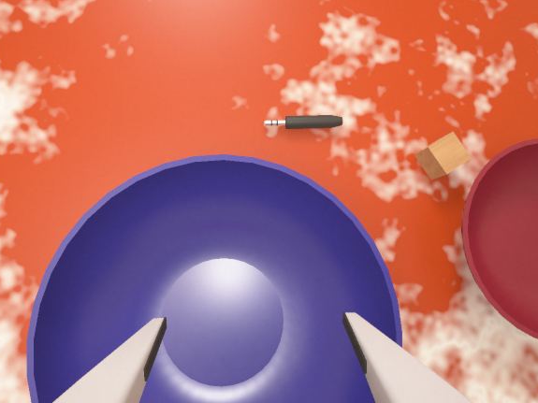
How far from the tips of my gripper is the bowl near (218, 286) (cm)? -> 7.0 cm
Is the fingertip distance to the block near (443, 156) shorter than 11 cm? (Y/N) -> N
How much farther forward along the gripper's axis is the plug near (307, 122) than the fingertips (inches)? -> 3.9 in
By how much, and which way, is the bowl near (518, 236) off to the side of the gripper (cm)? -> 16.7 cm right
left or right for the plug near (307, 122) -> right
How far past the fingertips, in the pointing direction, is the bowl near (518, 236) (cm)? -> 8.4 cm
